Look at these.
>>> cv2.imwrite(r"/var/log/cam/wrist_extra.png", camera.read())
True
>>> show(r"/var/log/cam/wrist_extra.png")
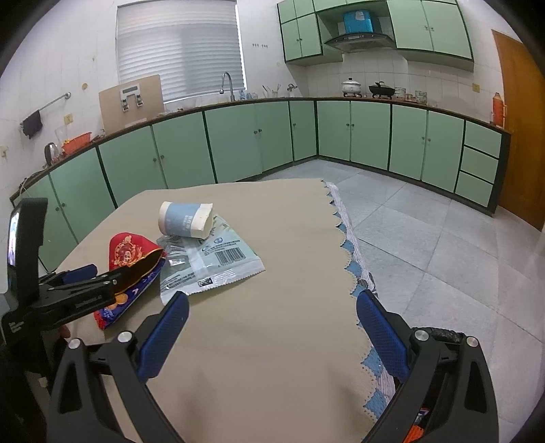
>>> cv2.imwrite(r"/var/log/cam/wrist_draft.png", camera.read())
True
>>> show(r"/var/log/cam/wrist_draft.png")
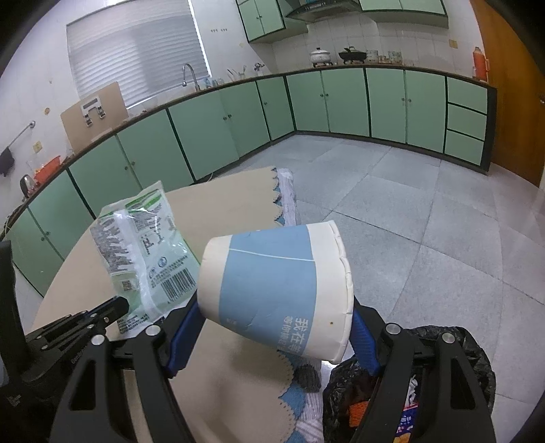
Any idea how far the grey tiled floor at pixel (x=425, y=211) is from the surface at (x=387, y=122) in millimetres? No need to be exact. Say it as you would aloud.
One thousand seventy-five millimetres.
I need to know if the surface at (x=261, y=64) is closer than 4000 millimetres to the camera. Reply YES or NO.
YES.
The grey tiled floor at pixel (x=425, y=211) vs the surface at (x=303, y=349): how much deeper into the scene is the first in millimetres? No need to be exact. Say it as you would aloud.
Eight hundred twelve millimetres.
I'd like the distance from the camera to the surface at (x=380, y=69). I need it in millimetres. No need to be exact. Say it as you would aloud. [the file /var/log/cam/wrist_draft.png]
One thousand one hundred seventy-five millimetres.
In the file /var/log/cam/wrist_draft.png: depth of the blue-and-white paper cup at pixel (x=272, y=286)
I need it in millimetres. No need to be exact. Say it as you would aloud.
Ninety millimetres.
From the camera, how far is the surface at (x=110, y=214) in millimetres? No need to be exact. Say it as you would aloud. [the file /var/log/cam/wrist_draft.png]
One hundred ninety-six millimetres.
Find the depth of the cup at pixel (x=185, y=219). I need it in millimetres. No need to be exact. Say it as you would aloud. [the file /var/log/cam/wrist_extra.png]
Two hundred sixty millimetres.
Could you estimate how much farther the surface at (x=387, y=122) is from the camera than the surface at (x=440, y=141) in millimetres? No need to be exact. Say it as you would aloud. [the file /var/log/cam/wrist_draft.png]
Two hundred seventy-two millimetres.
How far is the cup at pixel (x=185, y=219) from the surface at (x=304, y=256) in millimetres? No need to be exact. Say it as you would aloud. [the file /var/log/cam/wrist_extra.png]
One hundred sixty millimetres.
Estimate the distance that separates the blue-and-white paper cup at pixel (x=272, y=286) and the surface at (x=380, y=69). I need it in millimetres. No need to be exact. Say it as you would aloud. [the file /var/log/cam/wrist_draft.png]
One thousand nine hundred eighty-one millimetres.
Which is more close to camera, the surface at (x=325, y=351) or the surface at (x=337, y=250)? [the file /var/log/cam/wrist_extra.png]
The surface at (x=325, y=351).
